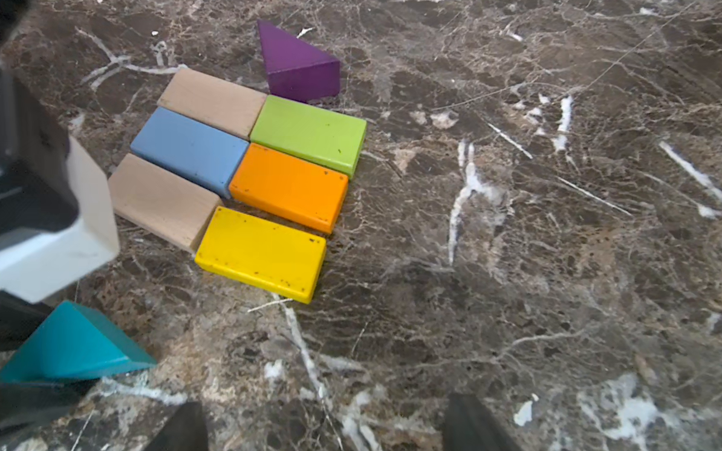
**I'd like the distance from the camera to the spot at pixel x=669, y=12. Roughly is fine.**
The depth is 29 cm.

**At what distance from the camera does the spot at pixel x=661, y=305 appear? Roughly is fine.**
Close to 21 cm.

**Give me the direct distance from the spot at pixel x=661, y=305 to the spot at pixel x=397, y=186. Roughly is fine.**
Roughly 14 cm.

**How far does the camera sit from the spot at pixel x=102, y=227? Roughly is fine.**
About 10 cm.

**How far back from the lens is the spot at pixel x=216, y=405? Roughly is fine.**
Roughly 19 cm from the viewpoint.

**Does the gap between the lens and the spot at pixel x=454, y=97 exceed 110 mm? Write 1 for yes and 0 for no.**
1

